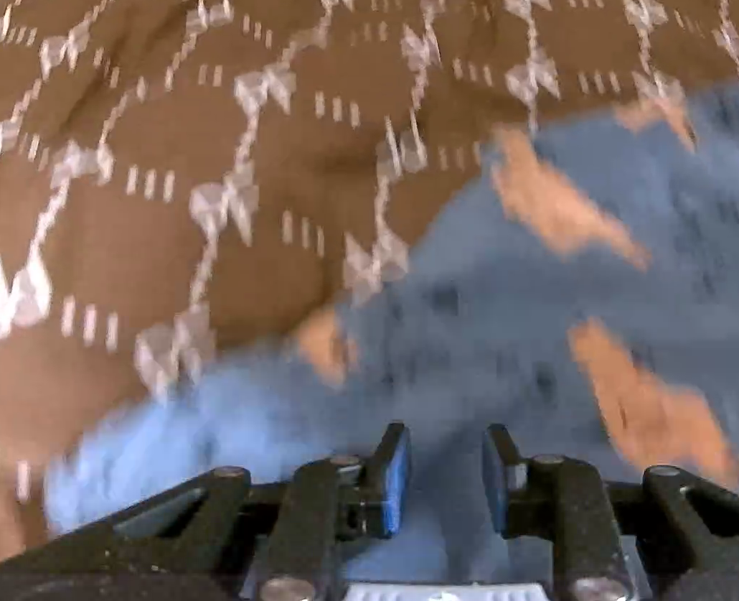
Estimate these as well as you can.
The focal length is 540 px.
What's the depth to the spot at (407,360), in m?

0.198 meters.

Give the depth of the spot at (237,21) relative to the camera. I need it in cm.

28.9 centimeters.

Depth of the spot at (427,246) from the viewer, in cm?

22.5 centimeters.

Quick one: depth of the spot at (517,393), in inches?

7.6 inches.

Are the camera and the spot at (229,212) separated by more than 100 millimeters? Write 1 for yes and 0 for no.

1

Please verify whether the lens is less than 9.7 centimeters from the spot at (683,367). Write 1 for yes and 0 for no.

0

